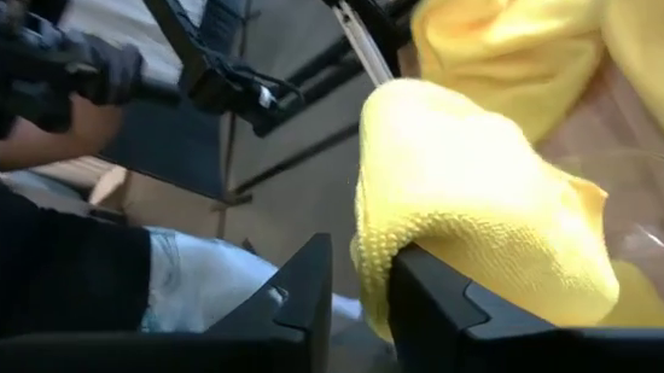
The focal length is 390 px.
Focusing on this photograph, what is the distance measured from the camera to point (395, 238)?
0.304 ft

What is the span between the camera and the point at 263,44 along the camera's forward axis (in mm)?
2937

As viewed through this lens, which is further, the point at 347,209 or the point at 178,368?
the point at 347,209

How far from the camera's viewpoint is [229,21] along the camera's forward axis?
3.31 m

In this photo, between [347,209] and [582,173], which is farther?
[347,209]

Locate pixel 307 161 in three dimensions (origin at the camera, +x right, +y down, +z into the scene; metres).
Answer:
(-0.135, -0.137, 2.132)

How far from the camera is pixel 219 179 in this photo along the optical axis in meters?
2.54

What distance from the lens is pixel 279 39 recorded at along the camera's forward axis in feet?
9.14

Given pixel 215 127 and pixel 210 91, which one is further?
pixel 215 127

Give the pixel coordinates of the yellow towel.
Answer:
(475, 200)

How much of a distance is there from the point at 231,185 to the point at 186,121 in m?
0.50

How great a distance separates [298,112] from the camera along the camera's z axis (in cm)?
67.4

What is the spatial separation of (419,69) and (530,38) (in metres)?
0.15

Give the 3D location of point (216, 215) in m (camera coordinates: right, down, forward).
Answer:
(-0.759, 0.190, 2.585)

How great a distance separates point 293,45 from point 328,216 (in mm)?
1328

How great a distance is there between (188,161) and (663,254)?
241.8 cm

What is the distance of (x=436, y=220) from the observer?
9.4 centimetres

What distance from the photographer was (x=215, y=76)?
1.836 ft
